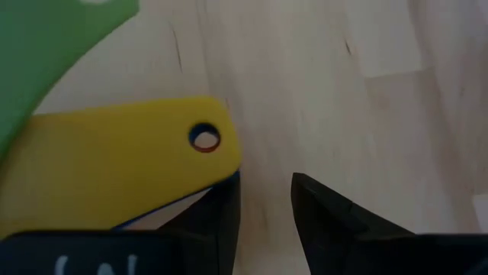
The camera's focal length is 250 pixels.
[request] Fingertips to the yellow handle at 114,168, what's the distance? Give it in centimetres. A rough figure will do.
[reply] About 7 cm
